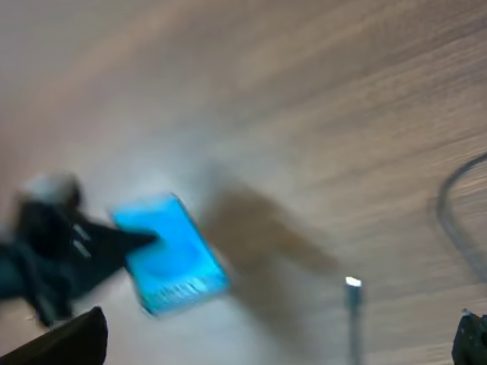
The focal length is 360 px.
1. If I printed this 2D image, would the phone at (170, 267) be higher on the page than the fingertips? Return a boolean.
True.
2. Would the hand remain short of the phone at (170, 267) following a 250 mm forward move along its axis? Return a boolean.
false
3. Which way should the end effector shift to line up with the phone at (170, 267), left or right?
Easy: left.
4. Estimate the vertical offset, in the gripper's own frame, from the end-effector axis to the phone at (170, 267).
Go 115 mm down.
